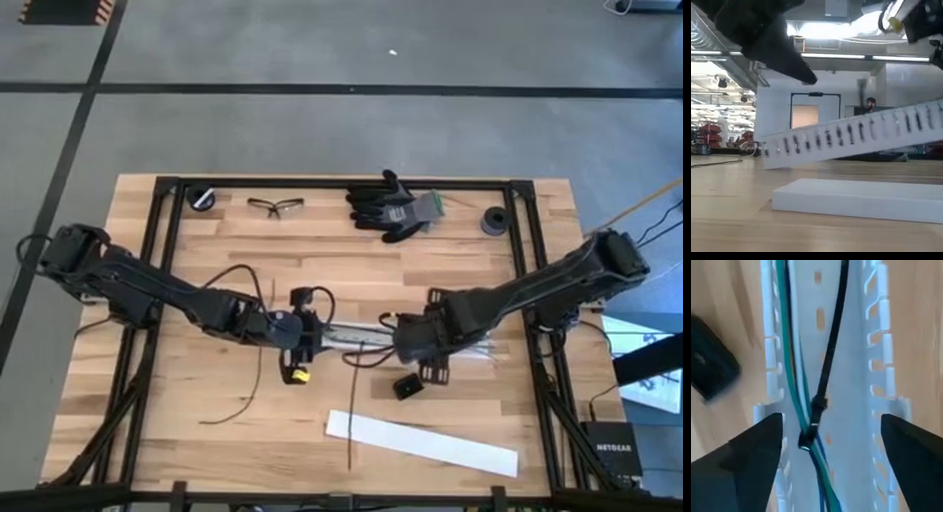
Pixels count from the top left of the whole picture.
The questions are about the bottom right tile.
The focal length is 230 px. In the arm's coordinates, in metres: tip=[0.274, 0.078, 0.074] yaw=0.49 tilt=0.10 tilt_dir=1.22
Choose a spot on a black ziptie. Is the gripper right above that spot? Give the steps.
Black ziptie: at (829, 343)
Spot straight below the gripper: (820, 381)
Gap right in the image ≈ 0.007 m
Gap up in the image ≈ 0.030 m
Image right, in the arm's axes = (cos(yaw), sin(yaw)) = (cos(0.49), sin(0.49)) = (0.882, 0.471)
Image up, in the arm's axes = (-sin(yaw), cos(yaw)) = (-0.471, 0.882)
Move = gap right × image right + gap up × image up = 0.007 × (0.882, 0.471) + 0.030 × (-0.471, 0.882) = (-0.008, 0.030) m
Goal = tip + move = (0.274, 0.078) + (-0.008, 0.030) = (0.266, 0.108) m
Distance to move = √((-0.008)² + 0.030²) = 0.031 m
Lined up (within 0.02 m)? 0.031 ≥ 0.02, so no
